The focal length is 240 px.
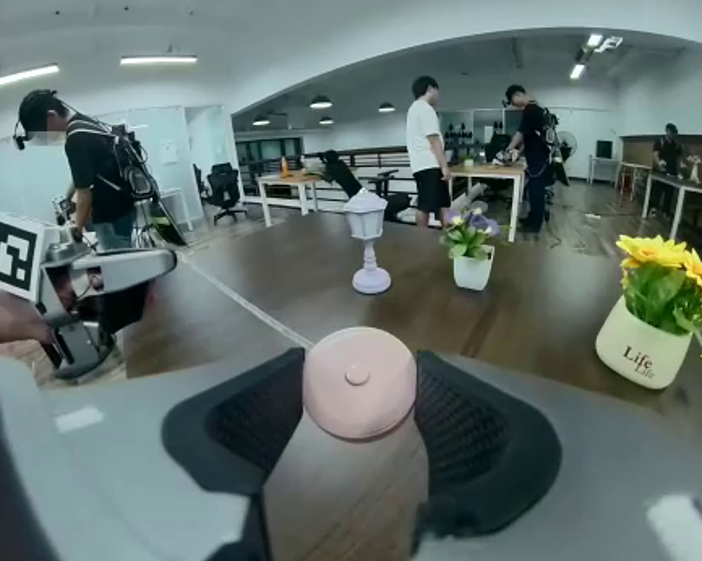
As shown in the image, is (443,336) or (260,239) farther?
(260,239)

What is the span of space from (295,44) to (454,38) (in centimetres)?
253.8

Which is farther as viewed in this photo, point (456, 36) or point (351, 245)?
point (456, 36)

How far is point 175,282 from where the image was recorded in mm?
570

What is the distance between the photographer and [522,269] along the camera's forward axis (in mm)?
467

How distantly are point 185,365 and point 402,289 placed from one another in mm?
393

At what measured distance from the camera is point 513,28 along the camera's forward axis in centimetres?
125.8

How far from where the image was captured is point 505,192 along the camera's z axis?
347.3cm

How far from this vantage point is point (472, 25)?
4.730 ft

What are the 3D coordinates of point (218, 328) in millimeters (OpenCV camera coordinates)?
(-235, 91, 412)

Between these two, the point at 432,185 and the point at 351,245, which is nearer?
the point at 351,245

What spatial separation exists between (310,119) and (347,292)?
5754mm

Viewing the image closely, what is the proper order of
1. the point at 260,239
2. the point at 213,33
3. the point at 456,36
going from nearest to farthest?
the point at 260,239, the point at 456,36, the point at 213,33

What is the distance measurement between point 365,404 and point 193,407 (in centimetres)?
6.7

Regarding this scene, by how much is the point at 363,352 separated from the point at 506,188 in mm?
4434

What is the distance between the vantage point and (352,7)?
1918 mm

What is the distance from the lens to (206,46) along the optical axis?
2.934 metres

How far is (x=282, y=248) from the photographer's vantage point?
71.7 cm

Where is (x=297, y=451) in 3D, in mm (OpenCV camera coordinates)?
(-54, 176, 231)

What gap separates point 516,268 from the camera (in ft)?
1.571

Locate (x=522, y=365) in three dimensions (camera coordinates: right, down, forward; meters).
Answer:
(0.219, 0.119, 0.278)

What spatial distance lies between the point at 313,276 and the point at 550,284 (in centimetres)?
50.0

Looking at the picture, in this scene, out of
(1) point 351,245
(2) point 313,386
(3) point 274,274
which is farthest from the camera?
(1) point 351,245
